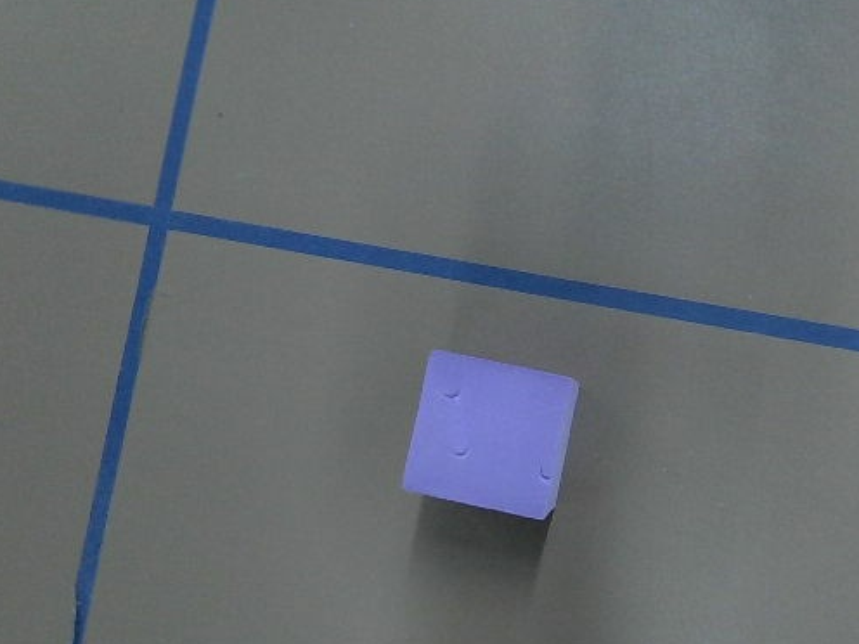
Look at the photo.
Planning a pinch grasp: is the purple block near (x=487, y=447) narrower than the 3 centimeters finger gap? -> No
